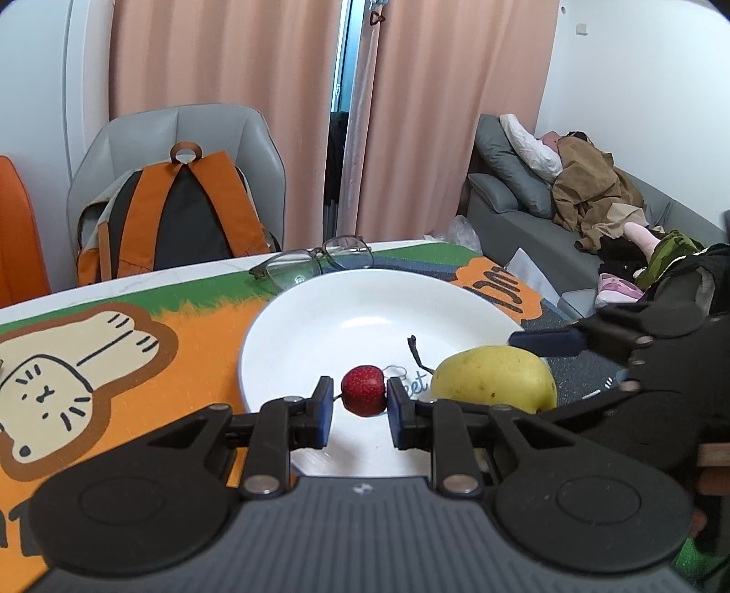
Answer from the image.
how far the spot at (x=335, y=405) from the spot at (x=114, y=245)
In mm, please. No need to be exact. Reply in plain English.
The vector from the spot at (x=335, y=405) to the spot at (x=114, y=245) has a length of 474 millimeters.
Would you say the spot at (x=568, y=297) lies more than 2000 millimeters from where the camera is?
no
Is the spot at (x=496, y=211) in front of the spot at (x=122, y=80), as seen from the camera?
no
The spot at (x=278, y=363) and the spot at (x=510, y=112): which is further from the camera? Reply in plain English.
Of the spot at (x=278, y=363) and the spot at (x=510, y=112), the camera is farther from the spot at (x=510, y=112).
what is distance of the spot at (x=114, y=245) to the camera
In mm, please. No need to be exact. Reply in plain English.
The range from the camera to the spot at (x=114, y=245) is 437 millimeters.
